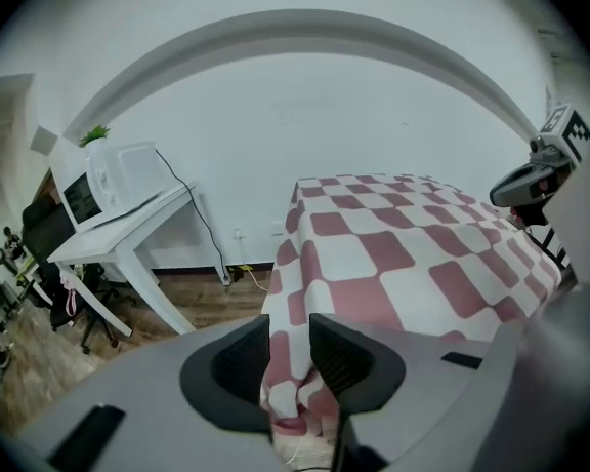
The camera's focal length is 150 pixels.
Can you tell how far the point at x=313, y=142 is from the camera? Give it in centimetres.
The point at x=313, y=142 sits about 71.6 centimetres away.
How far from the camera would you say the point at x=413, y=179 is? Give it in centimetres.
Looks like 49.0 centimetres.
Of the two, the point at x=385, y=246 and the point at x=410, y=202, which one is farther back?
The point at x=410, y=202, by depth.
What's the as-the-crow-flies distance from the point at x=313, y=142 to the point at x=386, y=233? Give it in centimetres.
The distance is about 67.1 centimetres.
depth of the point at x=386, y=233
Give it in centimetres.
Somewhere near 24.2 centimetres.
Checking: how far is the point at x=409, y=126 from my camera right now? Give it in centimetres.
Close to 65.8 centimetres.
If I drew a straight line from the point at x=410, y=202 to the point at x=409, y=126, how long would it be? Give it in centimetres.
It's about 72.5 centimetres.
